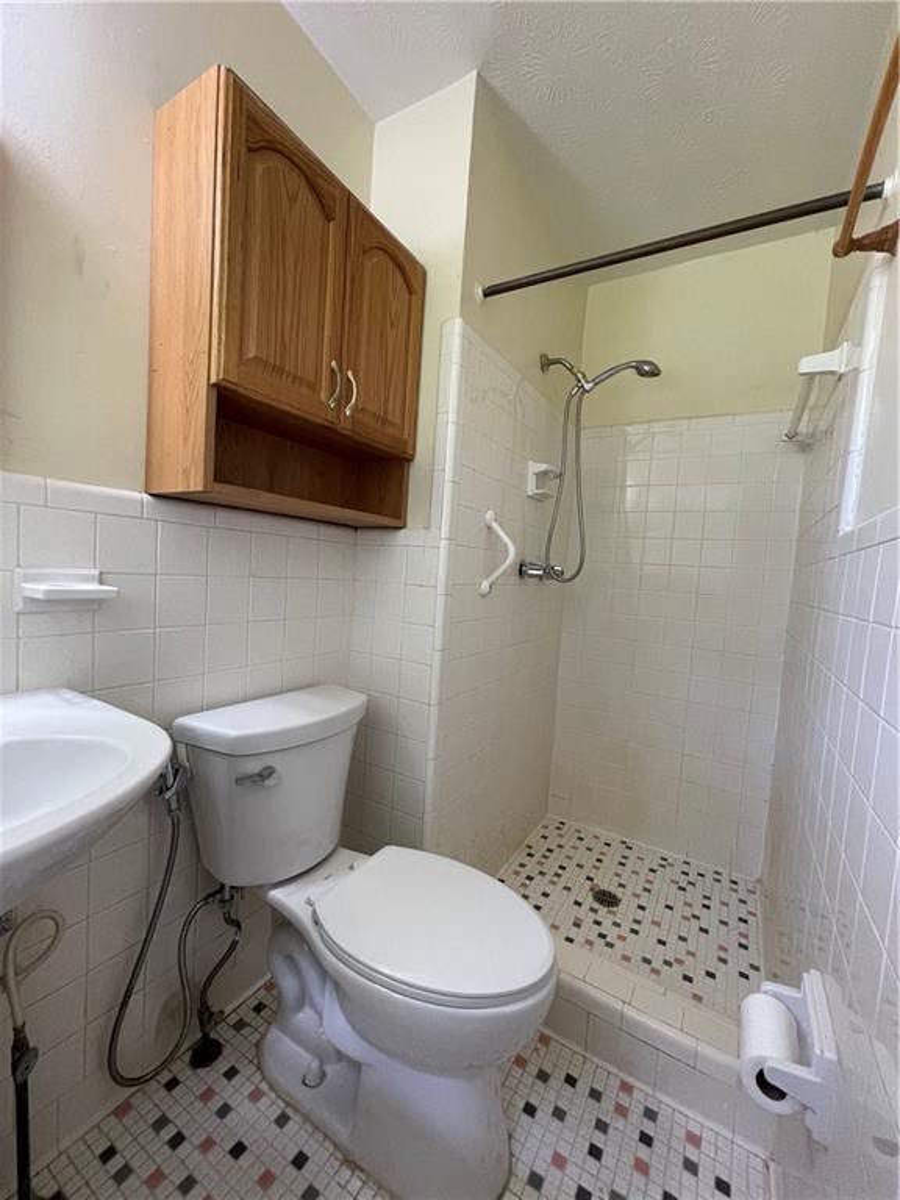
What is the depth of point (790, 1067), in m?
0.610
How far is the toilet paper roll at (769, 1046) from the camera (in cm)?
64.7
